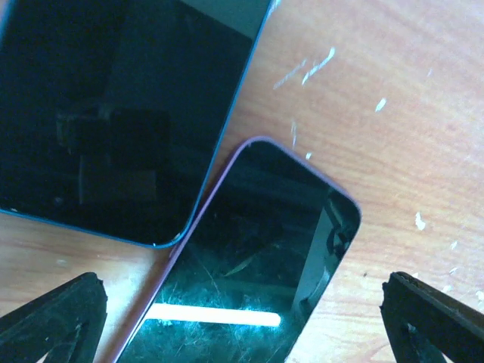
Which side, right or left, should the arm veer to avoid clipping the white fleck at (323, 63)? left
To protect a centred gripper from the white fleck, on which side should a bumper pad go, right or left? right
